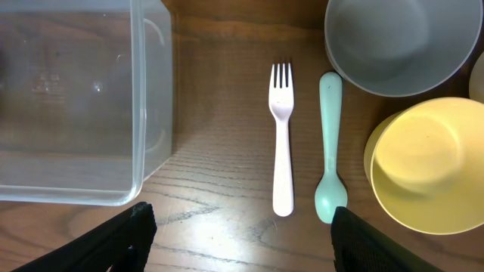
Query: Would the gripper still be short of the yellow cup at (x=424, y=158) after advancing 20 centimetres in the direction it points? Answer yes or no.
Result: no
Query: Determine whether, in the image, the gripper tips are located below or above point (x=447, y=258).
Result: above
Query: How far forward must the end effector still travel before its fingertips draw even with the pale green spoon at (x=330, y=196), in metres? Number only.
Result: 0.138
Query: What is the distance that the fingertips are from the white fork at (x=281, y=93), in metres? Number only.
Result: 0.181
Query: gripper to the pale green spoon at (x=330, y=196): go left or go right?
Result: right
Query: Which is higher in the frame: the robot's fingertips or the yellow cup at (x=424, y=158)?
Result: the yellow cup at (x=424, y=158)
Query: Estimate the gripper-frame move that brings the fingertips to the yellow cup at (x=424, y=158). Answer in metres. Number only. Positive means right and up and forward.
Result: [0.189, -0.055, 0.147]
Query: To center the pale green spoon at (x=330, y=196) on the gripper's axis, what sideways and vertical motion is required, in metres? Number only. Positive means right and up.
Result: [0.095, -0.096]
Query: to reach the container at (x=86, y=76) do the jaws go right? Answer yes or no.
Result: no
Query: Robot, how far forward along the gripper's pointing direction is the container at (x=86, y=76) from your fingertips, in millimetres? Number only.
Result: 200
